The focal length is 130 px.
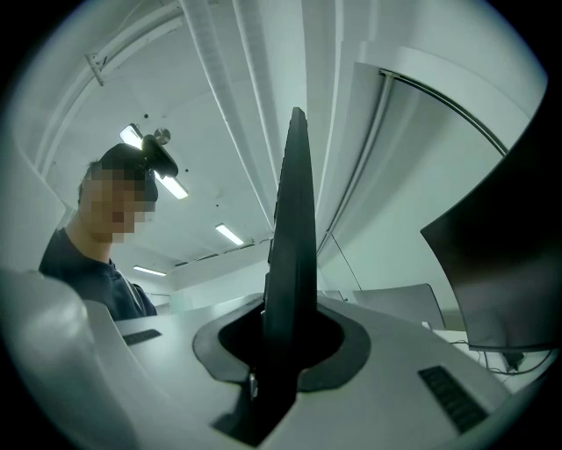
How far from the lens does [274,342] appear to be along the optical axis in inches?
2.12
